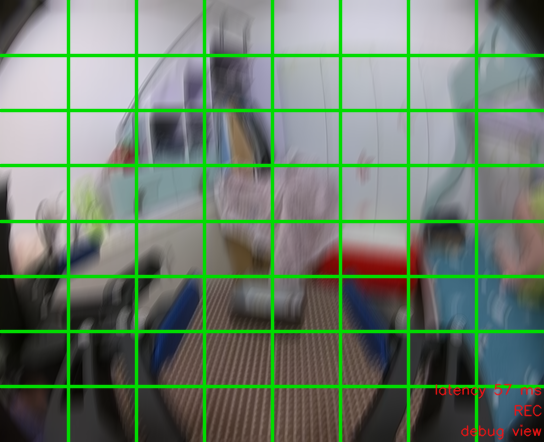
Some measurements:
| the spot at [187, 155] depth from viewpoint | 44.1 inches. |
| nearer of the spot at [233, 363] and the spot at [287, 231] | The spot at [233, 363]. |
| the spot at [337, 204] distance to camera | 57.6 inches. |
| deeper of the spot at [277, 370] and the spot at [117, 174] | The spot at [117, 174]. |
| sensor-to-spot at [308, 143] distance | 61.8 inches. |
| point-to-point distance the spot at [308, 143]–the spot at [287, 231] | 36.0 inches. |
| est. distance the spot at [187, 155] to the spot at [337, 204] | 41.9 inches. |
